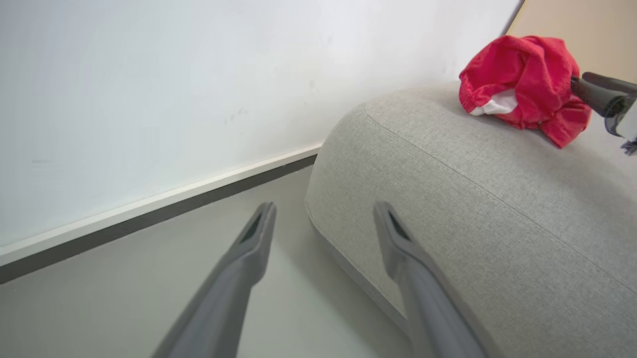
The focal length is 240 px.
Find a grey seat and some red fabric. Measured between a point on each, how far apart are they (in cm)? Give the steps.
Grey seat: at (516, 207), depth ≈ 25.1 cm
Red fabric: at (527, 63), depth ≈ 28.7 cm
Difference across the image ≈ 17.9 cm
Depth difference = 28.7 - 25.1 = 3.6 cm
Total distance = sqrt(difference across the image^2 + depth difference^2) = sqrt(17.9^2 + 3.6^2) = 18.3 cm
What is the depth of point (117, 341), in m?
0.34
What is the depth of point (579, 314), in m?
0.22
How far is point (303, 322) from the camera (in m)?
0.43
